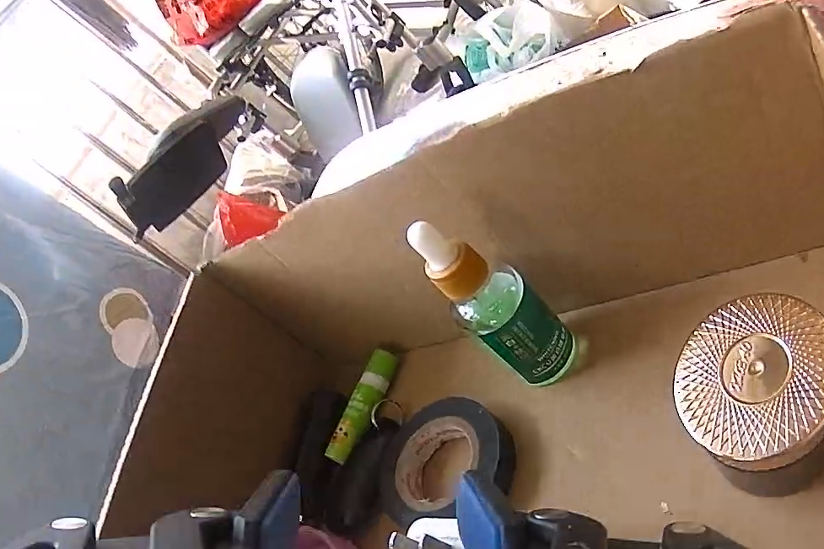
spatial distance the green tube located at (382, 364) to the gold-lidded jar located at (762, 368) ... 21.9 centimetres.
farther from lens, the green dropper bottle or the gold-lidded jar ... The green dropper bottle.
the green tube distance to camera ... 35.7 centimetres.
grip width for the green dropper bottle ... 3.2 centimetres.
